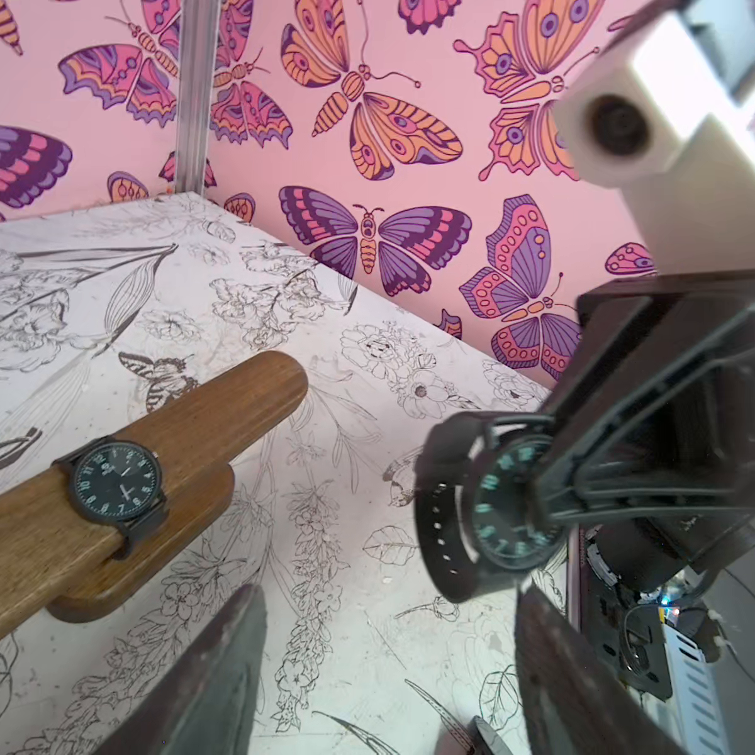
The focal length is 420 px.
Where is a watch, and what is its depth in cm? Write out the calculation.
Position in the image: (116, 494)
Edge pixels: (92, 441), (145, 538)
Span in pixels = sqrt((145 - 92)**2 + (538 - 441)**2) = 111 px
True span ~ 5.5 cm
Distance = focal length * true span / span in pixels = 420 * 5.5 / 111 = 20.8 cm
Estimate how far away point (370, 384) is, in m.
0.501
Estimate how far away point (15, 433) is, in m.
0.312
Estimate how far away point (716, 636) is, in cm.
38.9
